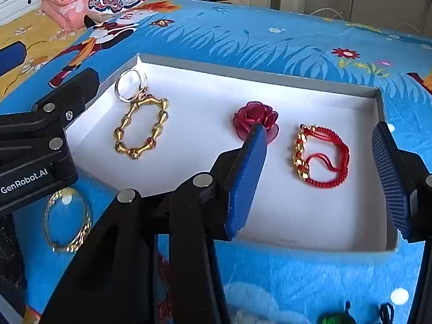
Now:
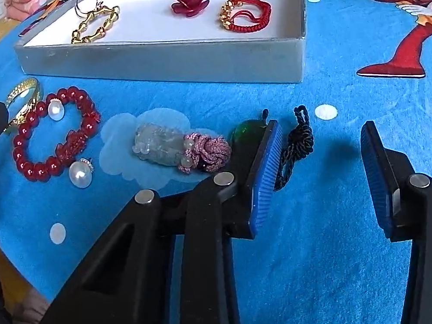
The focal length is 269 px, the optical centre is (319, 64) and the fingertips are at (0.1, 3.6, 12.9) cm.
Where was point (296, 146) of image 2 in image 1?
out of view
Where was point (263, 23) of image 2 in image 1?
[341, 176]
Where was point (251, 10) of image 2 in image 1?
[327, 153]
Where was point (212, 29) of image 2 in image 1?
[284, 172]
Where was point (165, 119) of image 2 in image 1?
[250, 297]
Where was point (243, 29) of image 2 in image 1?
[319, 184]
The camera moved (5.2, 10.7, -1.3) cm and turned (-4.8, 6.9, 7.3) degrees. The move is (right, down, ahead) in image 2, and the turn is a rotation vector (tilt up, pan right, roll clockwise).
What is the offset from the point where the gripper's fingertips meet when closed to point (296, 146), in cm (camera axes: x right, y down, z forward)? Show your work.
In image 1: out of view, so can't triangulate
Depth ≈ 12.2 cm
Right of the camera = (x - centre x) × depth / focal length = (296 - 319) × 12.2 / 269 = -1.0 cm
Down from the camera = (y - centre y) × depth / focal length = (146 - 64) × 12.2 / 269 = 3.7 cm
From the fingertips = (right, down, depth) - fingertips = (-1.0, 3.7, 12.2) - (0.1, 3.6, 12.9) = (-1.1, 0.1, -0.7) cm
Would the fingertips close on that exact spot? yes
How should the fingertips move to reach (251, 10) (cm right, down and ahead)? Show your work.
In image 1: (327, 153)
Lens distortion: small
Without the rotation = (327, 153) rotated by (4.8, -6.9, -7.3) degrees = (304, 129)
Parallax in y = 129 - 10 = 119 px
Pixels from centre = 129 - 64 = 65 px
Depth = (focal length × move down - pixels from centre × move ahead) / parallax = (269 × 10.7 - 65 × (-1.3)) / 119 = (2878.3 - (-84.5)) / 119 = 2962.8 / 119 = 24.9 cm
Right of the camera ≈ -6.6 cm
Down from the camera ≈ -5.2 cm
From the fingertips = (right, down, depth) - fingertips = (-6.6, -5.2, 24.9) - (0.1, 3.6, 12.9) = (-6.7, -8.8, 12.0) cm
Would the fingertips close on that exact spot? no
